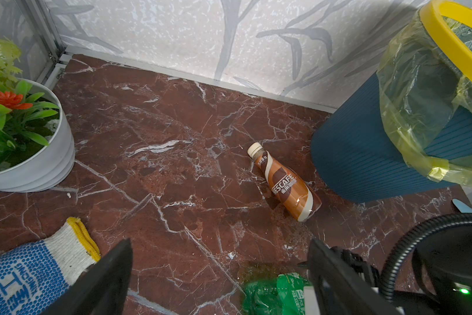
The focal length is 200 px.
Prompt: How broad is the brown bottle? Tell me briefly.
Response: 5.3 centimeters, roughly.

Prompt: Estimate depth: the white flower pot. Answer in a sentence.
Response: That's 24.6 centimeters.

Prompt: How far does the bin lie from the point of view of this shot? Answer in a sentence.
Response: The bin sits about 28.3 centimeters away.

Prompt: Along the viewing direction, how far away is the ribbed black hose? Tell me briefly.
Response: Roughly 17.7 centimeters from the viewpoint.

